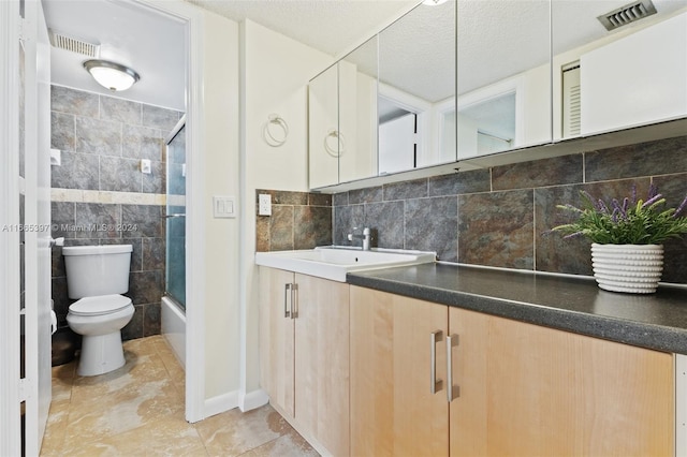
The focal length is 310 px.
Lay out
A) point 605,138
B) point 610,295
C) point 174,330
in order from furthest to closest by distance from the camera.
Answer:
point 174,330, point 605,138, point 610,295

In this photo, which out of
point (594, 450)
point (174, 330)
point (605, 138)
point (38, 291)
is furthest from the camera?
point (174, 330)

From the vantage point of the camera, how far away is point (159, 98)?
2.77m

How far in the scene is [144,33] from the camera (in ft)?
6.13

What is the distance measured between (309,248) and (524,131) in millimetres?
1354

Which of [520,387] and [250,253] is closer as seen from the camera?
[520,387]

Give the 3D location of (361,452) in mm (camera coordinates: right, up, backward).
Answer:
(63, -799, -1113)

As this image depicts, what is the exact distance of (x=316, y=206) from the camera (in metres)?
2.09

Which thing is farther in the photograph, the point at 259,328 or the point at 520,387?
the point at 259,328

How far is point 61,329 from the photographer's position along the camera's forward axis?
2391 mm

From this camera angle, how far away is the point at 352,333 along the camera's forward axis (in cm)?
114

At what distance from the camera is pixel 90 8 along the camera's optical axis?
1.66m

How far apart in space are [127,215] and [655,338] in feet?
10.8

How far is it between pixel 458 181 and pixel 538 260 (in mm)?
481

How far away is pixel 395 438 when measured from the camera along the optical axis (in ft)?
3.26

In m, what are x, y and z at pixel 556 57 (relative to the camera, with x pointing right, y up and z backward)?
(0.71, 0.57, -1.04)

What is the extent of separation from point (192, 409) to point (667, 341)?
1882mm

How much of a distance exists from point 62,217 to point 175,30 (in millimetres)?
1761

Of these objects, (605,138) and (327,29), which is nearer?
(605,138)

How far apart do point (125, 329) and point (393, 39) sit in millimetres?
3059

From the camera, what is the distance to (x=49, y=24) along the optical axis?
5.86 ft

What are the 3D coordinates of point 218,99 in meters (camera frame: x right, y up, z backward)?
(-0.69, 0.71, -1.72)

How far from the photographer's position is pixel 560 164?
1.15 meters
